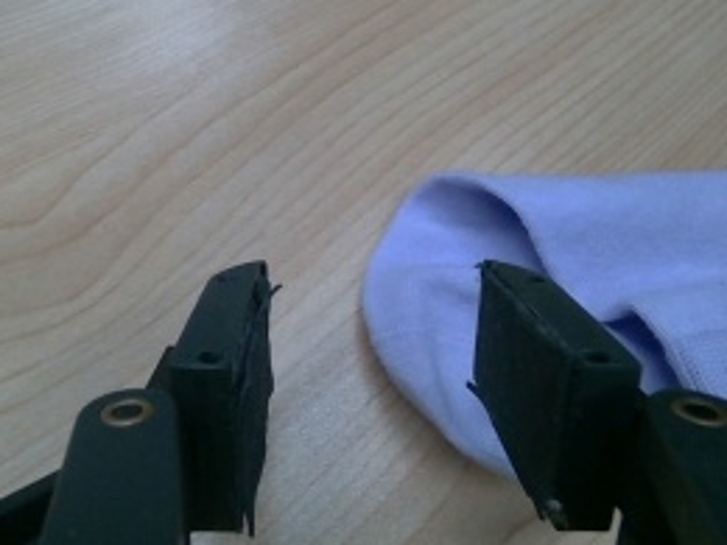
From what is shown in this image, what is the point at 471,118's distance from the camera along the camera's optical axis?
7.02 inches

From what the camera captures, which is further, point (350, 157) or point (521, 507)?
point (350, 157)

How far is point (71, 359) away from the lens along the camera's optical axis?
124 millimetres

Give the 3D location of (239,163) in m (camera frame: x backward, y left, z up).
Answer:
(-0.158, 0.033, 0.029)

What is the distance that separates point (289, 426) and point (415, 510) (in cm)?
3.0

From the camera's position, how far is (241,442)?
7.4 centimetres

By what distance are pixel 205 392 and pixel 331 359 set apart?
63 mm

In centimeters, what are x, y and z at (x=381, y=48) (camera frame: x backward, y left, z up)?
(-19.0, -0.5, 6.9)

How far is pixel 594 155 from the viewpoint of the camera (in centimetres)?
17.7

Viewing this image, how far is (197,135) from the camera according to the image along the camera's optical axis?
0.161 metres

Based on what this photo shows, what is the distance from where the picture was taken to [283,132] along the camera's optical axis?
6.52 inches

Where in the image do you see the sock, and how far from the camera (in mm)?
(697,278), 148 mm

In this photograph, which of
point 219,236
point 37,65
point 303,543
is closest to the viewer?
point 303,543

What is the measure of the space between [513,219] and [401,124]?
0.150 ft

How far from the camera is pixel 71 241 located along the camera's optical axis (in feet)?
0.455

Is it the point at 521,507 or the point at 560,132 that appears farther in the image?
the point at 560,132

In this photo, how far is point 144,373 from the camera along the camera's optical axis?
0.125 metres

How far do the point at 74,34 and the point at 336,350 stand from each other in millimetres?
127
